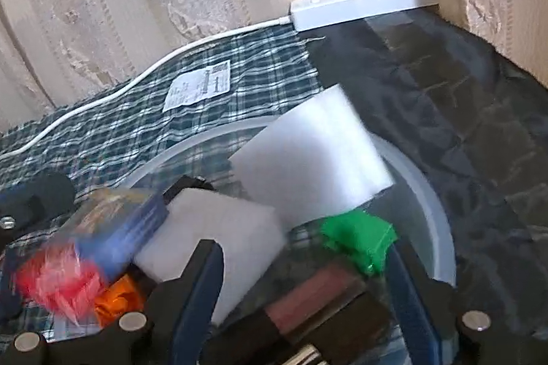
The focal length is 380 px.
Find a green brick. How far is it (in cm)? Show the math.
Pixel: (360, 233)
Edges: (345, 257), (367, 213)
Span in the image = √((367 − 345)² + (257 − 213)²) = 49 px
Real span ≈ 2.4 cm
Distance = focal length × real span ÷ span in the image = 380 × 2.4 ÷ 49 = 18.6 cm
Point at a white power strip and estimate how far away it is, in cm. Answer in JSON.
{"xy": [366, 3], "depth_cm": 42.9}
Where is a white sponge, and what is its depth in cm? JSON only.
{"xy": [311, 156], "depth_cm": 16.1}
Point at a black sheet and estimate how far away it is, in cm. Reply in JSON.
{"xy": [526, 162], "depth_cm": 21.7}
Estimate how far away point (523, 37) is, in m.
0.438
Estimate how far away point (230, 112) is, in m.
0.344
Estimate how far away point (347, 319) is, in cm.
15.8
